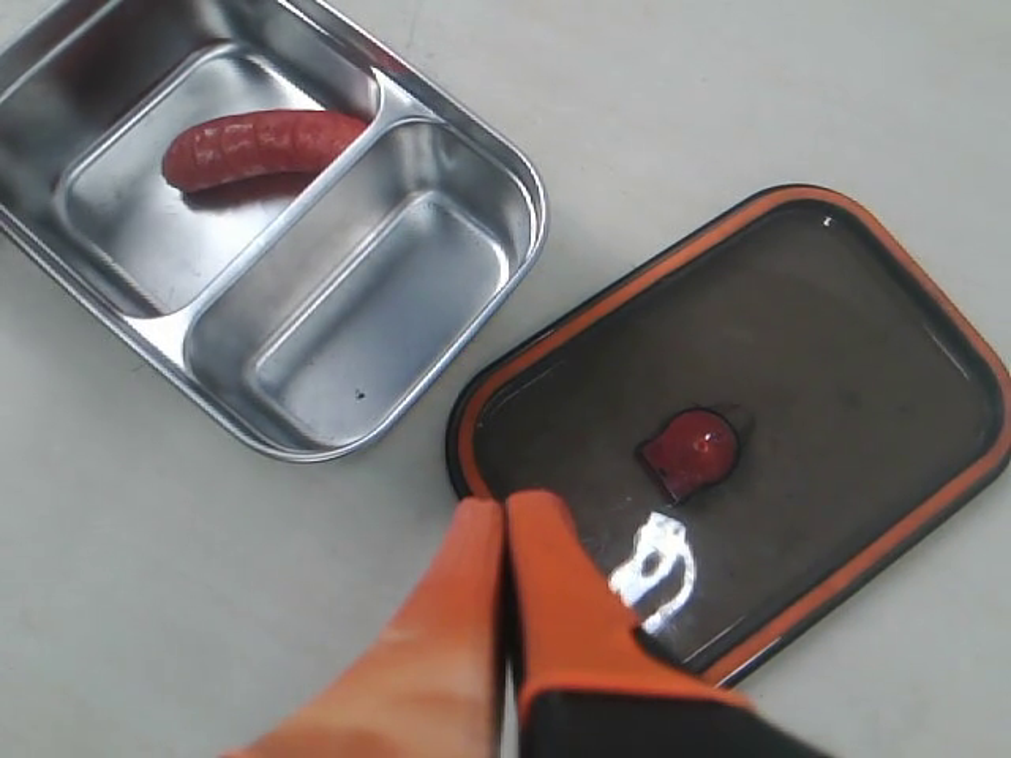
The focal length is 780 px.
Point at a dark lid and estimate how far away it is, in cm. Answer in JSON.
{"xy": [838, 340], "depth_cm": 35.3}
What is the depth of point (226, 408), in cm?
30.5
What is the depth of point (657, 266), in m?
0.36
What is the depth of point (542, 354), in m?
0.35
